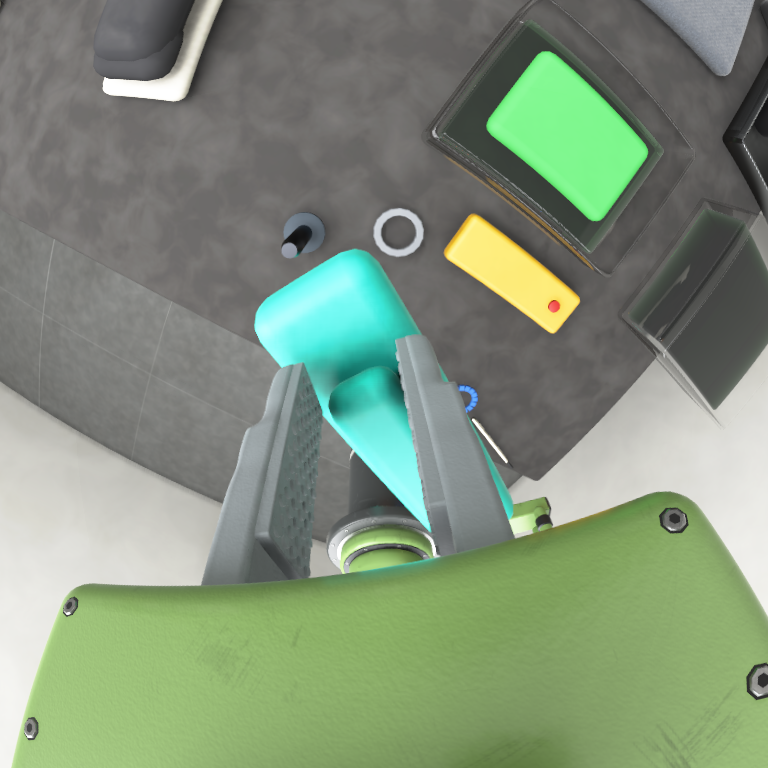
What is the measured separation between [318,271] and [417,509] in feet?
0.356

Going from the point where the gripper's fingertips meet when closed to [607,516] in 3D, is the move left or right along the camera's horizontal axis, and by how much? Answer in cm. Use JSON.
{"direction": "right", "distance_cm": 3.9}

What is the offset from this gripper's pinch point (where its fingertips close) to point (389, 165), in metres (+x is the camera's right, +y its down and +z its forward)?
(0.017, -0.250, 0.274)

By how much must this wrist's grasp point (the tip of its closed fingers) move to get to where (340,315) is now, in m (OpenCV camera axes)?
(-0.005, -0.014, -0.015)

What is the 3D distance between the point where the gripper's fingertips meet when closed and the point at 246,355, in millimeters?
1346

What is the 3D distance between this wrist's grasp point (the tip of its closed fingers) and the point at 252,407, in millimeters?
1469

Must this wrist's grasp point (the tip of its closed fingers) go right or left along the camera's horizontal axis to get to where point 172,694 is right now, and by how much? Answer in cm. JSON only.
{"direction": "left", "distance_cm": 1.6}

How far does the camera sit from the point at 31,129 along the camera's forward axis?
323mm

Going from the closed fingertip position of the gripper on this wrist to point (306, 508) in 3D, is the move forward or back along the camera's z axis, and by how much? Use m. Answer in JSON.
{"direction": "back", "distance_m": 0.051}

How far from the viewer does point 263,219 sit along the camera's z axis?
0.447 meters

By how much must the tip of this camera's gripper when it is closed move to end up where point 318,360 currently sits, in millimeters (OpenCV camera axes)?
(-13, 1, -6)

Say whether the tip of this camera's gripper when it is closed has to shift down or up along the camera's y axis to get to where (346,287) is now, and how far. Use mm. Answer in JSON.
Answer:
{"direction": "up", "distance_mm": 22}

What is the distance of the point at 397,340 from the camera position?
0.413ft

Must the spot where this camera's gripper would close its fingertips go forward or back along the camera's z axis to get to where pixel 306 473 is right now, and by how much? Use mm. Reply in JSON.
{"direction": "back", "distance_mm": 41}

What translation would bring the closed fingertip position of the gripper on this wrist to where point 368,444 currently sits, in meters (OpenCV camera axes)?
(0.004, 0.031, -0.004)

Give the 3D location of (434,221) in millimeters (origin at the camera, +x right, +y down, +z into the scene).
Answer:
(63, -202, 458)

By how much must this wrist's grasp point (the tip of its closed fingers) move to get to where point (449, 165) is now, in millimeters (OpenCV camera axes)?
(89, -254, 275)

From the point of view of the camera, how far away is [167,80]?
0.313 m

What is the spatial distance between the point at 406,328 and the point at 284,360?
46 millimetres

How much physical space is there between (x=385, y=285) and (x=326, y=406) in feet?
0.174
